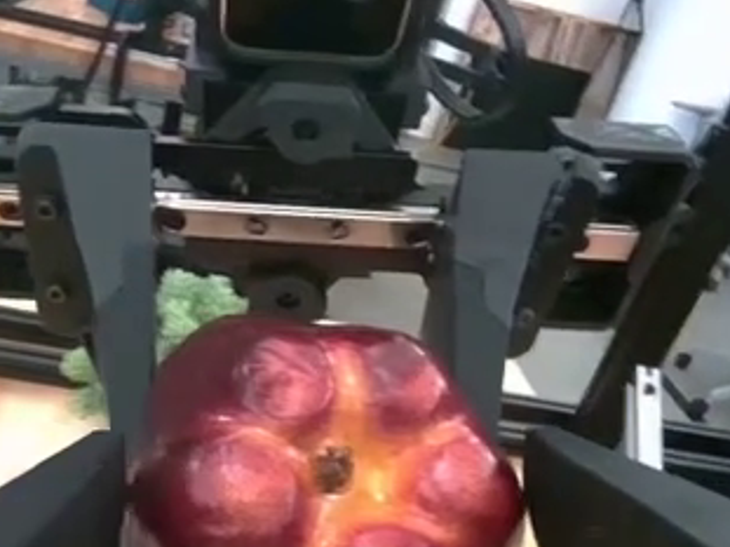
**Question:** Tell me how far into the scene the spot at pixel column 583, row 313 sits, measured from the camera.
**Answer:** Around 22.0 cm.

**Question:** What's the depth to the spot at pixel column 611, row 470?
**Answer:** Around 9.2 cm.

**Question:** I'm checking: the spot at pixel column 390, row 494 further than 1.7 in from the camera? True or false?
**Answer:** True.

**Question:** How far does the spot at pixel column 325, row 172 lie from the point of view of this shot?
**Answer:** Around 19.0 cm.

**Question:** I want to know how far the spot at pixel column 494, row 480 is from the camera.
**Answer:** Around 10.3 cm.

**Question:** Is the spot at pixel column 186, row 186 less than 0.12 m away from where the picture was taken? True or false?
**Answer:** False.

